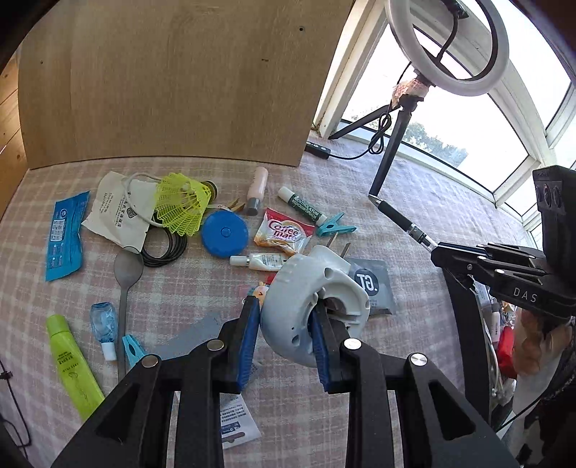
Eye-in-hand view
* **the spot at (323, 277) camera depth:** 0.10 m.
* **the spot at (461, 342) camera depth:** 0.23 m.
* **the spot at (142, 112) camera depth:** 0.21 m.
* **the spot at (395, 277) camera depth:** 0.26 m.
